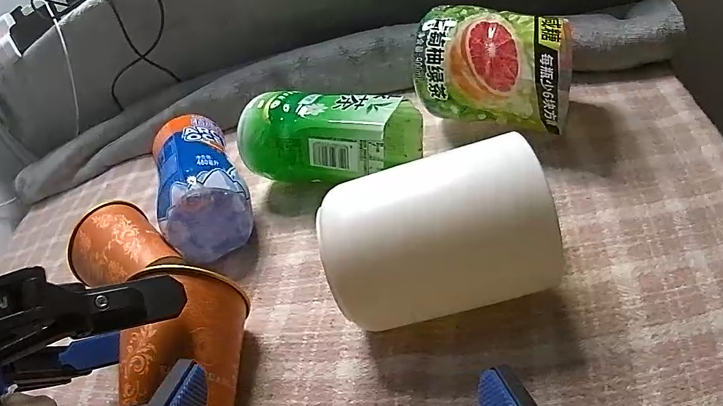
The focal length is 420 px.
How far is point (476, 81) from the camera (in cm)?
22.7
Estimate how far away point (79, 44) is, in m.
0.374
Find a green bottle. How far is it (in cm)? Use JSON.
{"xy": [293, 138], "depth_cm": 25.5}
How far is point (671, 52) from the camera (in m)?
0.229
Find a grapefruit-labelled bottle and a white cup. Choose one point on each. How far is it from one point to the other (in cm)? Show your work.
Grapefruit-labelled bottle: at (483, 63), depth ~ 21.9 cm
White cup: at (457, 230), depth ~ 15.2 cm
Offset in the image plane ~ 11.1 cm
Depth offset = 21.9 - 15.2 = 6.7 cm
Distance = sqrt(offset in the image plane**2 + depth offset**2) = sqrt(11.1**2 + 6.7**2) = 13.0 cm
